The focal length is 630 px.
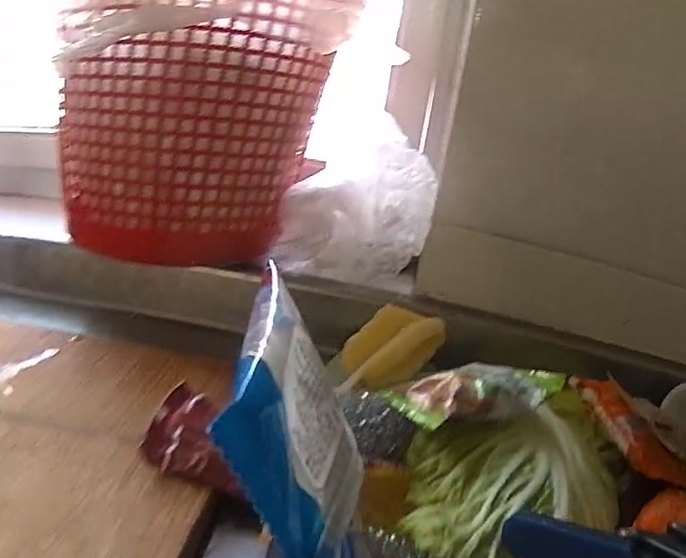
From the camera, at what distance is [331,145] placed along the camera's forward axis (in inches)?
19.15

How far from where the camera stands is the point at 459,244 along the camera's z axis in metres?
0.439

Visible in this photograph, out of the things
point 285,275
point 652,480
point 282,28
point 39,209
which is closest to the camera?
point 652,480

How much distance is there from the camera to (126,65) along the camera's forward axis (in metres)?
0.359

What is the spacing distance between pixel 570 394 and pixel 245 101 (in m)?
0.270

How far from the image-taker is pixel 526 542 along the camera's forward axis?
20.0 cm

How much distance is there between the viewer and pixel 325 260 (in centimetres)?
45.3

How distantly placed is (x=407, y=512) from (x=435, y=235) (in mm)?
246

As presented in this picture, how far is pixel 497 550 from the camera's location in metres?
0.210

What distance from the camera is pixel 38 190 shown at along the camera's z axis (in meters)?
0.598

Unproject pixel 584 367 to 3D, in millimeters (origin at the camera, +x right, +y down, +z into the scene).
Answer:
(178, 60, 434)

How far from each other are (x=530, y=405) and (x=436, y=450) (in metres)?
0.051

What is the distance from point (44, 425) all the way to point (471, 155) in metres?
0.315

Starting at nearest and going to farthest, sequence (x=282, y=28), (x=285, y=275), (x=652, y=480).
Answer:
(x=652, y=480) → (x=282, y=28) → (x=285, y=275)

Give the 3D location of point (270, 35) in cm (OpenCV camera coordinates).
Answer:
(-4.4, -15.4, 37.1)

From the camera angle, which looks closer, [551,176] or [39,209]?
[551,176]

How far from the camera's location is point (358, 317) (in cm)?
44.4

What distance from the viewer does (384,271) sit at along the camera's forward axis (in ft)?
1.511

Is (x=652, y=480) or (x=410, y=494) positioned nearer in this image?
(x=410, y=494)

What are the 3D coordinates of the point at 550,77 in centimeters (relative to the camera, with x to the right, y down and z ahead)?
(13.7, -14.0, 39.1)

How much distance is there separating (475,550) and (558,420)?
119mm

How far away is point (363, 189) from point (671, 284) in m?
0.239

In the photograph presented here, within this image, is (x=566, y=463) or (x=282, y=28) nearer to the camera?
(x=566, y=463)
